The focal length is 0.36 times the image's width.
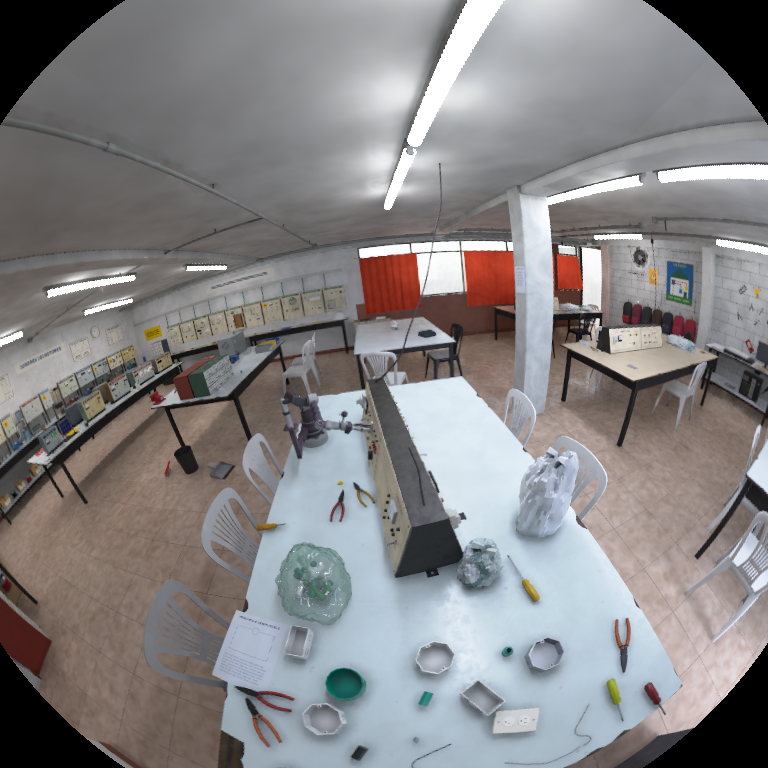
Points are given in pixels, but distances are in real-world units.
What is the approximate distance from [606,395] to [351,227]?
462.0 centimetres

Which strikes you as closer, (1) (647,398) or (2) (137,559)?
(2) (137,559)

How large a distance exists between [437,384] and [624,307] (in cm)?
599.1

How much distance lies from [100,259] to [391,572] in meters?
3.00

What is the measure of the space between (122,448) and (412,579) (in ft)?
16.73

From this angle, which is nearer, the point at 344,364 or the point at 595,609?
the point at 595,609

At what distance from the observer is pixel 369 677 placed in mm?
462

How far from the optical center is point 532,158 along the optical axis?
1.32m

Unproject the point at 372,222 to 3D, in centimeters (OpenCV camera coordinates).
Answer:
(-17.7, -248.3, 380.1)

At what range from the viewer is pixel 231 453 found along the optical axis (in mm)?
2951

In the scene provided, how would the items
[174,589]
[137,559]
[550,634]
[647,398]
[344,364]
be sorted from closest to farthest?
[550,634] → [174,589] → [137,559] → [647,398] → [344,364]

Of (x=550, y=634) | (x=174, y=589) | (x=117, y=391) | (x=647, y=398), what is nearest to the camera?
(x=550, y=634)

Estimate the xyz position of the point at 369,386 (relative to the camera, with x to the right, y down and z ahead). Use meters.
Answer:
(-0.085, 0.015, 1.640)

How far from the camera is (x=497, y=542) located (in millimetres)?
857

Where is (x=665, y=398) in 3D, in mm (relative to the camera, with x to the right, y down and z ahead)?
(4145, 213, 2610)

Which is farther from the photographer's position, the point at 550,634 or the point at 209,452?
the point at 209,452

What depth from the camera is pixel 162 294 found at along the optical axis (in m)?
5.44

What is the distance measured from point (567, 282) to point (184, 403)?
8.61 meters

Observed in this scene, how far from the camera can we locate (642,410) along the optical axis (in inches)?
99.54

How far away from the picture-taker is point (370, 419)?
1.49m

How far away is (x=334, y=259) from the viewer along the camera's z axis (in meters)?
5.71

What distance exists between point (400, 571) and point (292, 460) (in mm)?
940

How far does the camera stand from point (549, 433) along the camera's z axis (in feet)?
8.49
